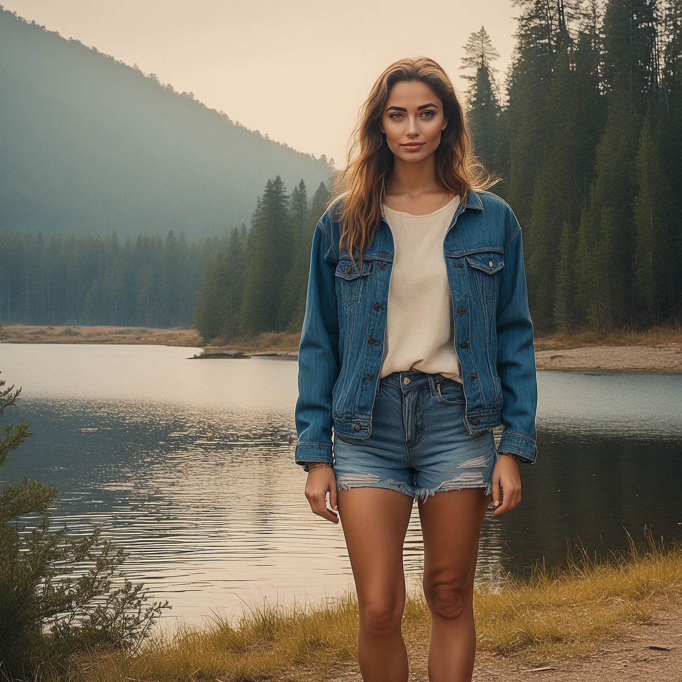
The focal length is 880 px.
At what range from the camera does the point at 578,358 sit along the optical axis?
4135 cm

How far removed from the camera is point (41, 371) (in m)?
46.0

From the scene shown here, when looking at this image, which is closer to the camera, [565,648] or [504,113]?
[565,648]

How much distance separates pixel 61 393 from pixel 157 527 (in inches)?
874

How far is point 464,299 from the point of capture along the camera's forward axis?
2717mm

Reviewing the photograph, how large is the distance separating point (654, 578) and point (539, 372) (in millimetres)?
32442

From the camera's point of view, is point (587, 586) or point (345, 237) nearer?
point (345, 237)

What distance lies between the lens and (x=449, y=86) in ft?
9.48

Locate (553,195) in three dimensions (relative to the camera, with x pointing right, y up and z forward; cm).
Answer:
(1292, 884, 5379)

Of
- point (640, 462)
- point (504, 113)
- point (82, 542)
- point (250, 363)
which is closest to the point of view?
point (82, 542)

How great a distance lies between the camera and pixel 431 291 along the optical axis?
2.75 meters

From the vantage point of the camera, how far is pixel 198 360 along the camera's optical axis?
6062 cm

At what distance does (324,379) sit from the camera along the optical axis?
282 centimetres

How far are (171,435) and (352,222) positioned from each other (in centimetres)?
1966

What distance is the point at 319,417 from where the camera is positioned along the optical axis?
2765mm

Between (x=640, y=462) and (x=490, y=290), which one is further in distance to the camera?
(x=640, y=462)

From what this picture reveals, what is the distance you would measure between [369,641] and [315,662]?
83.2 inches

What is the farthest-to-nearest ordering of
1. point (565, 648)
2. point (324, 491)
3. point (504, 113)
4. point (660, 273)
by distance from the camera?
1. point (504, 113)
2. point (660, 273)
3. point (565, 648)
4. point (324, 491)

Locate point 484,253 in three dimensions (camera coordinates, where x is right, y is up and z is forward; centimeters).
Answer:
(45, 28, 278)

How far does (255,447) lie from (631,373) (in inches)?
837

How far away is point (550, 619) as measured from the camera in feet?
17.1

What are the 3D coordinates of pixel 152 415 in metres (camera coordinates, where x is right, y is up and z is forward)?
(-5.57, -2.20, 26.15)

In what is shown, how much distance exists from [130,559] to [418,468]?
831cm
